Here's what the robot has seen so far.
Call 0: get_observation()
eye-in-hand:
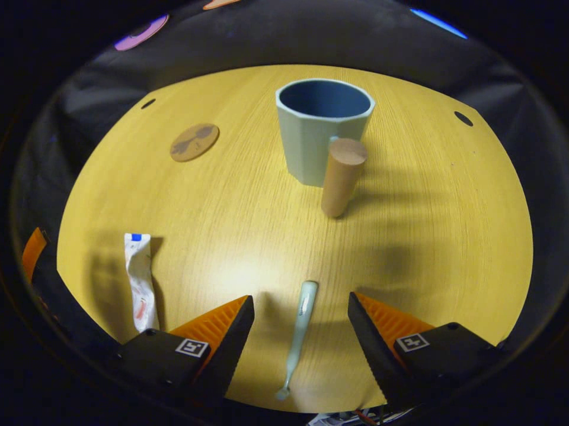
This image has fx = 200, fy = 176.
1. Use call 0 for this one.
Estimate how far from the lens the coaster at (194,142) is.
That's 0.244 metres.
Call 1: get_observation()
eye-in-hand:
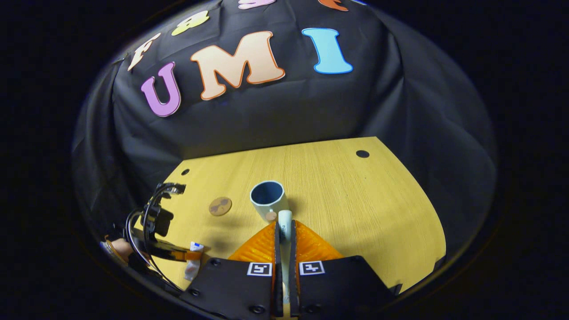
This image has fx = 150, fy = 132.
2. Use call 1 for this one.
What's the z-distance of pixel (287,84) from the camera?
It's 0.496 metres away.
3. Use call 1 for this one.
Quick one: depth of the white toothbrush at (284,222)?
Estimated at 0.124 metres.
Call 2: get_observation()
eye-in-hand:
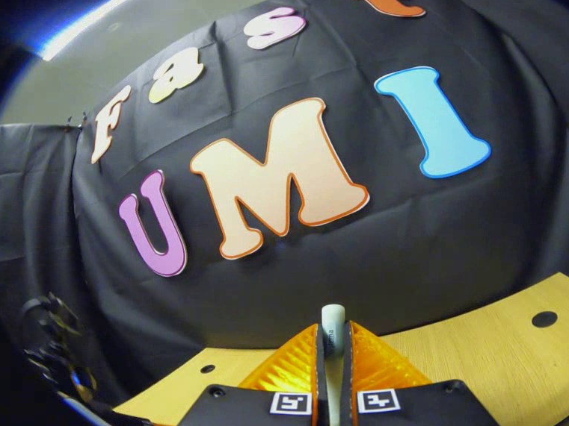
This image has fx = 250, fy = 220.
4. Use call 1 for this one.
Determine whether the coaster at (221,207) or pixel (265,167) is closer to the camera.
The coaster at (221,207) is closer.
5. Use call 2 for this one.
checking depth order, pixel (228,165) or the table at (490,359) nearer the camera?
The table at (490,359) is closer to the camera.
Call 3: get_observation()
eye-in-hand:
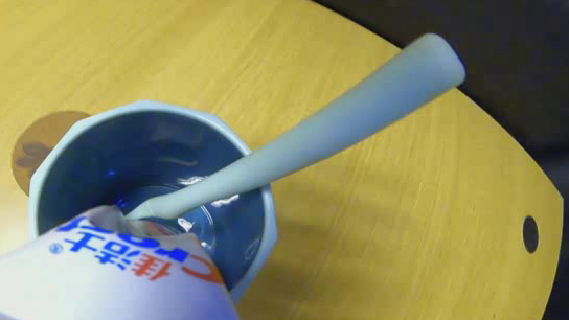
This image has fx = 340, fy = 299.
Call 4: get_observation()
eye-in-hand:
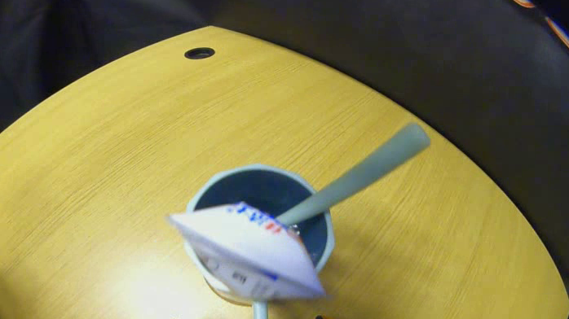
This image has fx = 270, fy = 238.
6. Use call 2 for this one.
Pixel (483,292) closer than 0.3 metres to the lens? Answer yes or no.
No
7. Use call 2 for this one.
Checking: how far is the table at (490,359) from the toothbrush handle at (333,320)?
The distance is about 0.366 metres.
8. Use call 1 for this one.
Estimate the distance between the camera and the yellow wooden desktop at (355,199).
Roughly 0.336 metres from the viewpoint.
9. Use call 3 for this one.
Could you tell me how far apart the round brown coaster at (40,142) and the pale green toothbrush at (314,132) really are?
Best guess: 0.225 metres.
